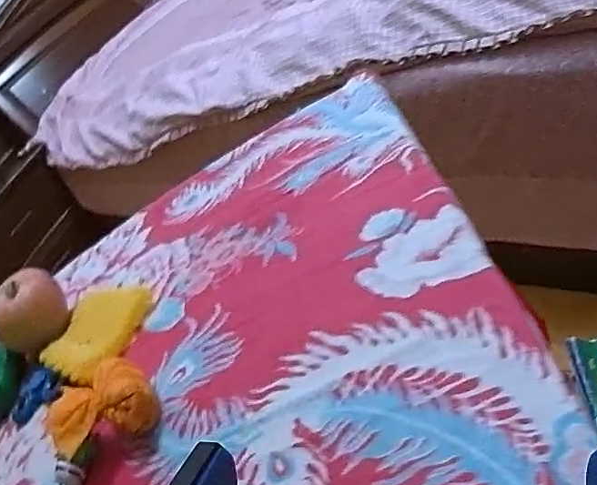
the point at (408,315) or the point at (442,209) nearer camera: The point at (408,315)
camera range to the point at (138,106): 1.29 meters
the point at (149,353) distance from viewpoint: 0.34 meters
proximity winner the point at (359,171) vs the point at (323,298): The point at (323,298)
the point at (442,209) / the point at (408,315) distance: 0.07 meters
the point at (24,402) observed depth: 0.39 meters
Euclidean distance the point at (24,402) to the point at (359,171): 0.31 meters
